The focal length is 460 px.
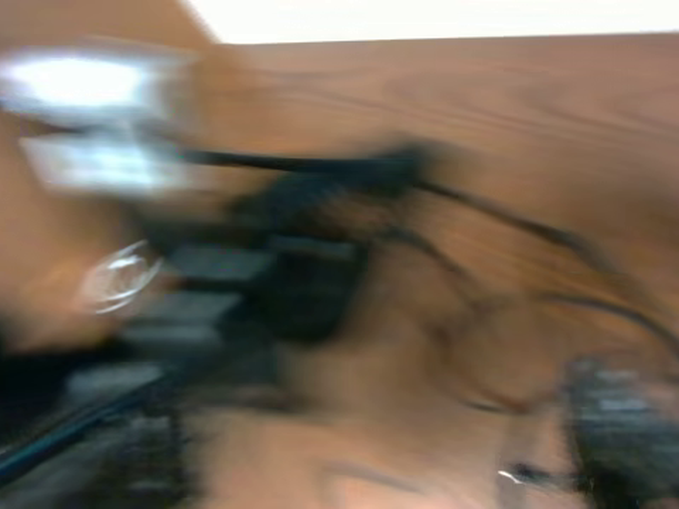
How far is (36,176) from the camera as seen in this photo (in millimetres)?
807

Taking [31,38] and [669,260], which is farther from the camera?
[31,38]

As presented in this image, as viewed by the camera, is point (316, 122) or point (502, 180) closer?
point (502, 180)

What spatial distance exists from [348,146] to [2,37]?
570 mm

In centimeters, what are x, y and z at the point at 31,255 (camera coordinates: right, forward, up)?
(-54.5, 83.8, -0.1)

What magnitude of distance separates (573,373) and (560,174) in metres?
0.200

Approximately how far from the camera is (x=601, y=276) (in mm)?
383

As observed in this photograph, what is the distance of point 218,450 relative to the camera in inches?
19.60

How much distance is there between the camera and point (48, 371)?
0.537 feet

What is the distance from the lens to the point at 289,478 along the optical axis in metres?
0.442

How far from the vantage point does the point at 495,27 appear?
0.582 meters

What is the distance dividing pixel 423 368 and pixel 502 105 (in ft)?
1.048

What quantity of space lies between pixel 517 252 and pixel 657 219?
0.120 m

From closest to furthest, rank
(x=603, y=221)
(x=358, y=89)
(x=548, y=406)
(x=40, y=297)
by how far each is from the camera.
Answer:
(x=548, y=406) < (x=603, y=221) < (x=358, y=89) < (x=40, y=297)

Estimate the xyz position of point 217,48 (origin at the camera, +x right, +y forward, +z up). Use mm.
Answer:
(-255, 969, 431)

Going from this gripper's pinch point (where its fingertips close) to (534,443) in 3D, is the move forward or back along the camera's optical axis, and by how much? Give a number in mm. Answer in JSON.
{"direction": "forward", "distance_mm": 256}

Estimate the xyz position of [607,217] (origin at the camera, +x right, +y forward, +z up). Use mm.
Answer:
(244, 404, 34)

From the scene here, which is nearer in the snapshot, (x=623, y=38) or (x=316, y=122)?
(x=623, y=38)

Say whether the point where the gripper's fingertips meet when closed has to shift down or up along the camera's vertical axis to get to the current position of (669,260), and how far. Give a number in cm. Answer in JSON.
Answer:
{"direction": "up", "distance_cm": 2.9}

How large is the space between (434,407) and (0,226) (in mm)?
781

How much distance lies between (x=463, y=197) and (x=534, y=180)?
0.074m

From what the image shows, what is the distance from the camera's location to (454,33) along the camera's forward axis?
63.0cm

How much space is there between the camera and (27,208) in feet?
2.666

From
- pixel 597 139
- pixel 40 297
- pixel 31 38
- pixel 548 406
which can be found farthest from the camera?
pixel 40 297

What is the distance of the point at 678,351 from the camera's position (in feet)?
1.081

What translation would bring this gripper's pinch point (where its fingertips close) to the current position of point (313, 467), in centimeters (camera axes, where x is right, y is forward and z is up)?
(-2.9, 34.0, -16.7)

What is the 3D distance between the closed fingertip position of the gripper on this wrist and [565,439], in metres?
0.317
